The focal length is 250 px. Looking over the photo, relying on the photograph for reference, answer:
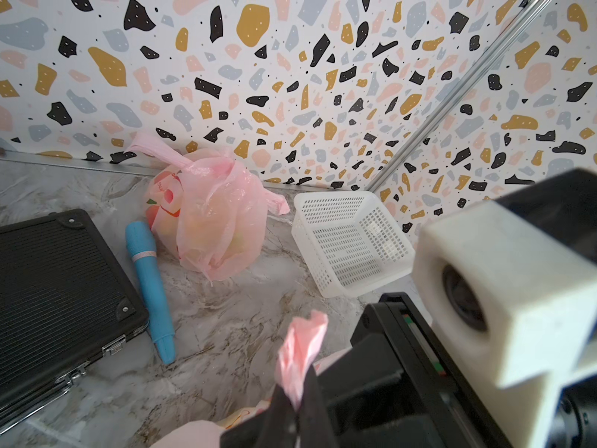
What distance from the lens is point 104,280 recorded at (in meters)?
0.356

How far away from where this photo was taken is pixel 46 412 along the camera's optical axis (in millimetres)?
301

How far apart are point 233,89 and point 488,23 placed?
649 millimetres

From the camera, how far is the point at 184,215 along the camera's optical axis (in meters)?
0.396

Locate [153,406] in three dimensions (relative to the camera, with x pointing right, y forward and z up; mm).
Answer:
(-206, 349, -244)

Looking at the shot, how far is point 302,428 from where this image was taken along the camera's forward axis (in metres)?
0.062

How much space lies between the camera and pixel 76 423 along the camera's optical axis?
306mm

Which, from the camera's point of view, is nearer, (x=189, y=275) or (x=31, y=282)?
(x=31, y=282)

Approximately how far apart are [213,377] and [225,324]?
0.083 m

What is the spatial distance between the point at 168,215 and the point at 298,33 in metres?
0.402

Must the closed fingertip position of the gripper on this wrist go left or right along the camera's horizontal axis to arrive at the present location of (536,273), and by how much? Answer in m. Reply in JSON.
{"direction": "right", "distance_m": 0.046}

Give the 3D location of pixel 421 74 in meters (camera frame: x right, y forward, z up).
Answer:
(0.328, 0.681, 0.373)

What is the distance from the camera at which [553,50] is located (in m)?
0.618

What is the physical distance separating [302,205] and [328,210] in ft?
0.394

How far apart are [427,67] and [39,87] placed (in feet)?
2.659

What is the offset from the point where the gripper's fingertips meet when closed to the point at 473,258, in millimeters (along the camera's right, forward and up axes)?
(38, -38, 47)

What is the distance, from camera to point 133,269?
44.0 centimetres

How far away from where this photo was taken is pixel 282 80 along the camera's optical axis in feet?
1.810

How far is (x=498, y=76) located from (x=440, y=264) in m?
0.904

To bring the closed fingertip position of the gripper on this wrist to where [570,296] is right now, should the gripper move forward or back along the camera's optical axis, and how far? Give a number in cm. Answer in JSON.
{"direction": "back", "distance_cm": 4.9}

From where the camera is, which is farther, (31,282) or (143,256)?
(143,256)

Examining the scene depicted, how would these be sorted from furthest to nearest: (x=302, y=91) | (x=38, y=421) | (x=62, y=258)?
(x=302, y=91) > (x=62, y=258) > (x=38, y=421)

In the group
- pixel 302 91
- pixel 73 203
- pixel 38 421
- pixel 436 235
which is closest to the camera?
pixel 436 235

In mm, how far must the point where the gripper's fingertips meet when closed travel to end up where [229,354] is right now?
397

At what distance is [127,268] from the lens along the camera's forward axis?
43.7 centimetres

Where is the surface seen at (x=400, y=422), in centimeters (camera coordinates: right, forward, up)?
(3.8, 9.0, -6.9)
